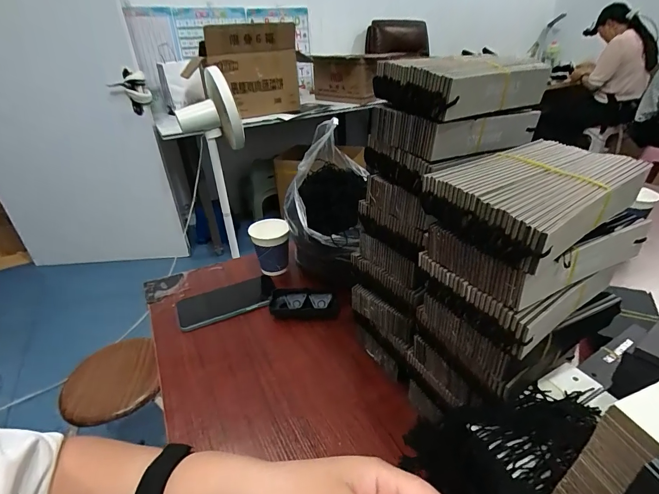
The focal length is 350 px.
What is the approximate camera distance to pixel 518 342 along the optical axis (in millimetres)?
250

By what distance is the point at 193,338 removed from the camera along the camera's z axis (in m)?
0.54

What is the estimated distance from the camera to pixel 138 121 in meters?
1.85

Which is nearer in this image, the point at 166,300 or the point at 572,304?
the point at 572,304

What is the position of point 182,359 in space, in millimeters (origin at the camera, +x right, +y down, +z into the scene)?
(-206, 158, 497)

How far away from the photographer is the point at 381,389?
1.472ft

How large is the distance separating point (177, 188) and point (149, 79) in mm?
621

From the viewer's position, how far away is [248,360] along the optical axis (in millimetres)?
499

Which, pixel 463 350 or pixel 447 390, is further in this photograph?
pixel 447 390

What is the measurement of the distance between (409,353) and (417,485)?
19.7 cm

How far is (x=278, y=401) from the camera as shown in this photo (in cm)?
43.1

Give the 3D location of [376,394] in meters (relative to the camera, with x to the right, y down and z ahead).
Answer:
(0.058, 0.183, 0.440)

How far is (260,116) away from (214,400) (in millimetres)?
1654

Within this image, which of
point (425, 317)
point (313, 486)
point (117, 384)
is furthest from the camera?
point (117, 384)

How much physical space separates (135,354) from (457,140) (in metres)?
1.14

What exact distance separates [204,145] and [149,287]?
46.92 inches

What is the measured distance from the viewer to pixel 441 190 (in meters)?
0.27

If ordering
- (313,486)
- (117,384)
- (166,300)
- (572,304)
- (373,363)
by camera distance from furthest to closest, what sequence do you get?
(117,384), (166,300), (373,363), (572,304), (313,486)

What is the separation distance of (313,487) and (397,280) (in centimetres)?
23.3

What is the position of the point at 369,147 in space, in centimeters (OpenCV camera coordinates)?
(4.5, -11.1, 39.6)

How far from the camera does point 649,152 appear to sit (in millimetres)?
2181

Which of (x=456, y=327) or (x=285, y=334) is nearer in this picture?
(x=456, y=327)

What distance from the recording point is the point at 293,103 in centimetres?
194.1
